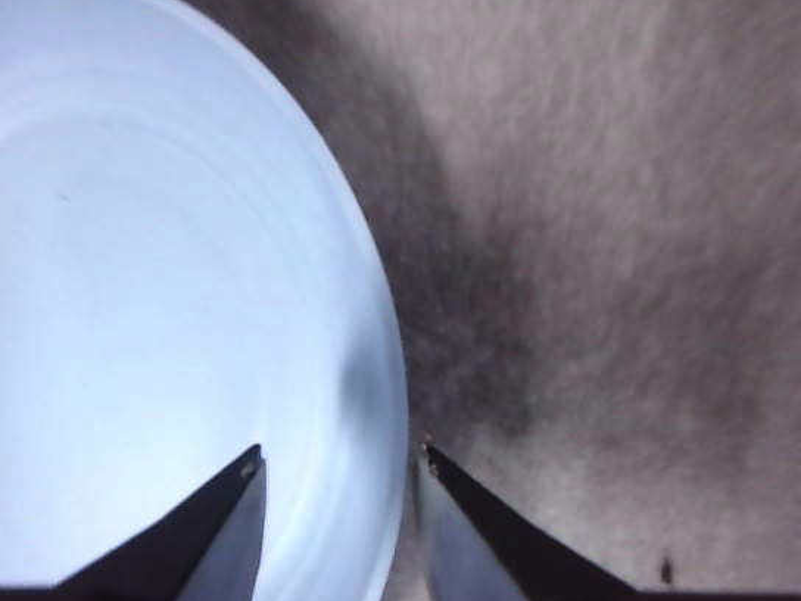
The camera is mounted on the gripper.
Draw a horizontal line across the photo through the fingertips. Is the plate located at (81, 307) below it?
No.
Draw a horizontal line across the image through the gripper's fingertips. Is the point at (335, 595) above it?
No.
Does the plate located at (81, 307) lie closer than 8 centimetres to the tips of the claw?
No.
